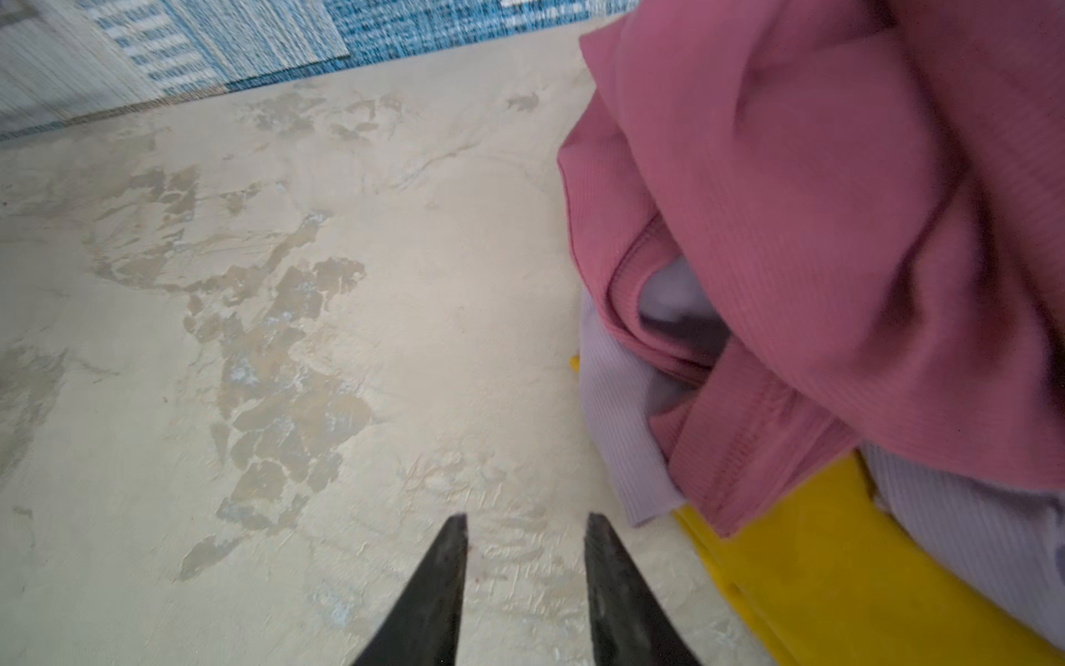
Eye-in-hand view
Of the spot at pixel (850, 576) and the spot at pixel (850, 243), the spot at pixel (850, 243) is higher.
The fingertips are 0.075 meters off the floor.
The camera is 0.180 meters above the floor.
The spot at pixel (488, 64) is 0.000 meters above the floor.
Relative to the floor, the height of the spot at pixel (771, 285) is 0.088 meters.
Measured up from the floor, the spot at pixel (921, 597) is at 0.033 meters.
